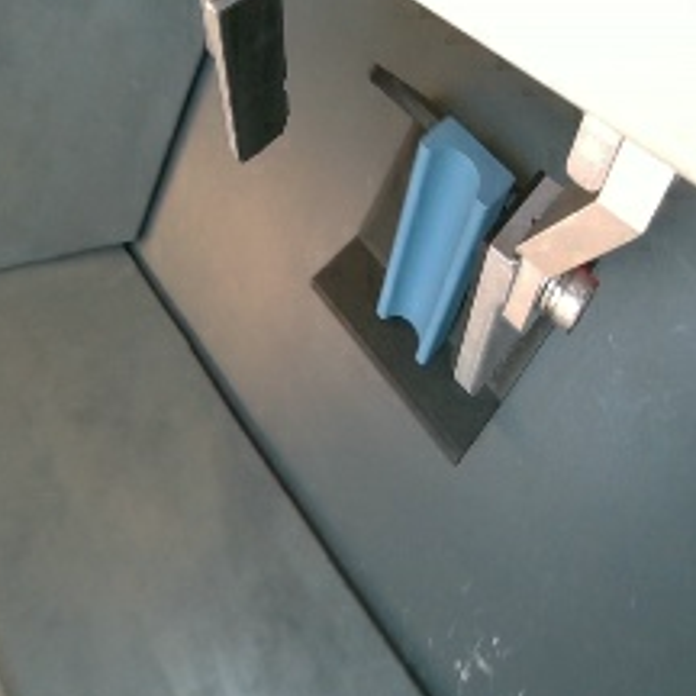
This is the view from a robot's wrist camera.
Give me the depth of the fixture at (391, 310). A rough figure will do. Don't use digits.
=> Twelve inches.
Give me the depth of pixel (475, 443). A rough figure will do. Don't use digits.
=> Twelve inches.
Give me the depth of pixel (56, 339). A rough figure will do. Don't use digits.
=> Sixteen inches.
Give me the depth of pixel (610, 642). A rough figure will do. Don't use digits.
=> Eleven inches.
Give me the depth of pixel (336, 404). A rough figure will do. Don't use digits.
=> Fourteen inches.
